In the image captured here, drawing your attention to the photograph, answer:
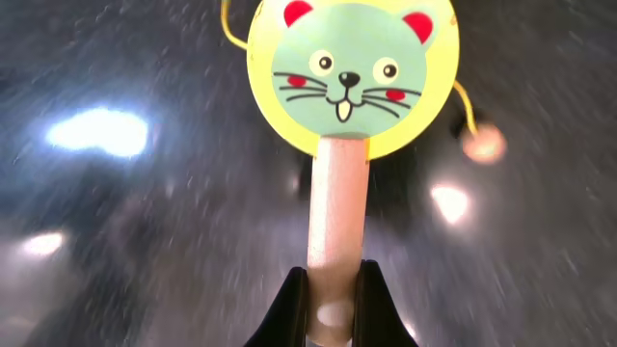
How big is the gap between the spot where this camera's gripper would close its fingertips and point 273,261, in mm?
39

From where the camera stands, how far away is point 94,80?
121 mm

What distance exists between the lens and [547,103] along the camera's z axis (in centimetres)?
9.8

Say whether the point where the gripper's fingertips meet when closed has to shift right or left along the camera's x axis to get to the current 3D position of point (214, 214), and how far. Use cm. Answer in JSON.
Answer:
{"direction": "left", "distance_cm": 3.9}

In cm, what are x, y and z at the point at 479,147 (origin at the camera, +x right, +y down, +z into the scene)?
(5.8, -1.0, 10.5)

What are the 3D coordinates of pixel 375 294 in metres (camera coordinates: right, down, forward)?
(0.015, 0.026, 0.070)

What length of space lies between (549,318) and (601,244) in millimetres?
35

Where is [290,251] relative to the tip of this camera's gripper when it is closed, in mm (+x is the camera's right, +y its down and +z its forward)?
(-7, 1, 33)

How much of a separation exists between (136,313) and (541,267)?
0.18 m

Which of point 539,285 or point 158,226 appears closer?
point 539,285

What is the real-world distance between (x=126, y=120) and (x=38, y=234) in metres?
0.09

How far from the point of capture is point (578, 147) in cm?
10.1

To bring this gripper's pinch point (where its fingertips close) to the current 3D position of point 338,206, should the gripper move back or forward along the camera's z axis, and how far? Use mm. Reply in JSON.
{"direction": "back", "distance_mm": 24}

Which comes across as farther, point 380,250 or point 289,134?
point 380,250

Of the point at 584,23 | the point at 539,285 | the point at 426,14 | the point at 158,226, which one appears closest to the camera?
the point at 426,14

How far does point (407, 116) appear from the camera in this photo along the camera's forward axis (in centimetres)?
7.1

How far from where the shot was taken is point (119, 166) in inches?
5.22

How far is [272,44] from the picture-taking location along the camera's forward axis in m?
0.07

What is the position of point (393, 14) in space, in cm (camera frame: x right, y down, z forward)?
(1.9, -3.4, 6.7)

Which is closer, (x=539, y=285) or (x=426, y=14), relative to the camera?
(x=426, y=14)

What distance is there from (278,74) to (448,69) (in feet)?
0.12

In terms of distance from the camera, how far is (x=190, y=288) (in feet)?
0.49

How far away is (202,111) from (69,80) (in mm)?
56

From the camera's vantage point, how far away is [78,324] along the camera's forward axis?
0.562 ft

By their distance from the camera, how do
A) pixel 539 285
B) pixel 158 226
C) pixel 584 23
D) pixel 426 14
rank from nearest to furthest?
1. pixel 426 14
2. pixel 584 23
3. pixel 539 285
4. pixel 158 226

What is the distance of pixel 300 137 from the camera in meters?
0.08

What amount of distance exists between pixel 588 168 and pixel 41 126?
8.19 inches
